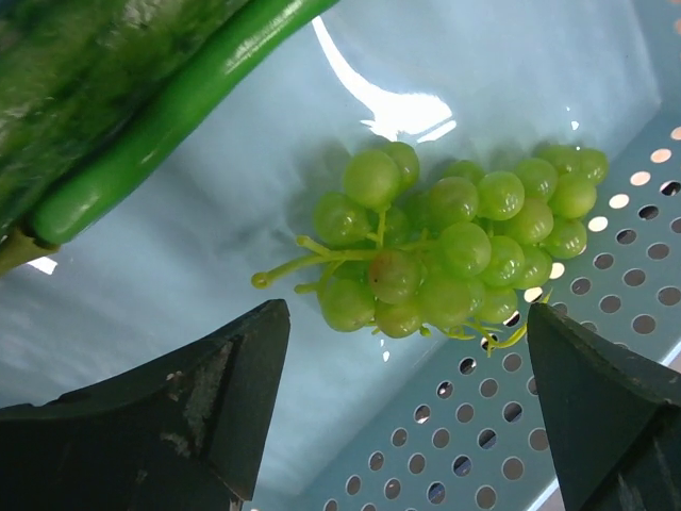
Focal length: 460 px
distance from camera to the cucumber near column 60, row 71: 9.9 cm.
the cucumber near column 60, row 71 side-to-side offset: 7.5 cm left.
